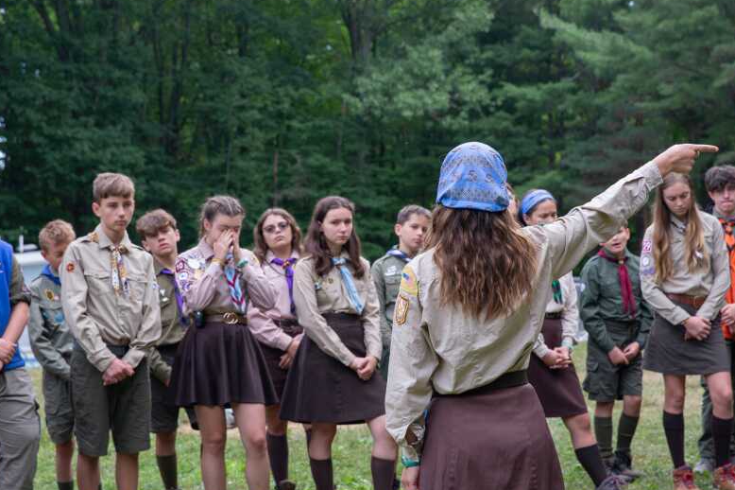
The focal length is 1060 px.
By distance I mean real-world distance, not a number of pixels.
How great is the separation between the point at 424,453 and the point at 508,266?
715 mm

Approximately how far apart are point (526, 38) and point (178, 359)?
31.7 meters

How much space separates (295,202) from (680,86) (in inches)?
483

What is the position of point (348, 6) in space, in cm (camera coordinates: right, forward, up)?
(-66, 3665, 821)

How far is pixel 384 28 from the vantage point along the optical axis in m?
37.0

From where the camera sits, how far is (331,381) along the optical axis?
262 inches

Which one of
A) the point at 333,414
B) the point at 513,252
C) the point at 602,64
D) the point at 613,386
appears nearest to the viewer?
the point at 513,252

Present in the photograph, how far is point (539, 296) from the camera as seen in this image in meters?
3.53

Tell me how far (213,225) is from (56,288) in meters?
1.36

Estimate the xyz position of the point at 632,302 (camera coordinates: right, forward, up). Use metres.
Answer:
(2.01, 7.93, -0.43)

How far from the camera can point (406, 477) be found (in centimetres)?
373

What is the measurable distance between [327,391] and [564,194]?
27.3m

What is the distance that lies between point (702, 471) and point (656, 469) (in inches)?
16.6

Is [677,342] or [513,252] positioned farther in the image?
[677,342]

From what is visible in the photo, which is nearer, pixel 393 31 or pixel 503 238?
pixel 503 238

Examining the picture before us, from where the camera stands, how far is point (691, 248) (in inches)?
277

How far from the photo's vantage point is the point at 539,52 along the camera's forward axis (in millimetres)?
36140

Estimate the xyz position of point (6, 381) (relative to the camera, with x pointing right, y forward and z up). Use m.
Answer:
(-2.06, 6.12, -0.78)

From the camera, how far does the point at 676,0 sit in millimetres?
29274

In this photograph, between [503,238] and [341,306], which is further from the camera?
[341,306]

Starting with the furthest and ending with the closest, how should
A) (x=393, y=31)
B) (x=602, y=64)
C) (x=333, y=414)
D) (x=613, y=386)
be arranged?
(x=393, y=31) > (x=602, y=64) > (x=613, y=386) > (x=333, y=414)

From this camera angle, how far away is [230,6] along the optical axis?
116ft

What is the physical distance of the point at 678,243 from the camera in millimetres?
7086
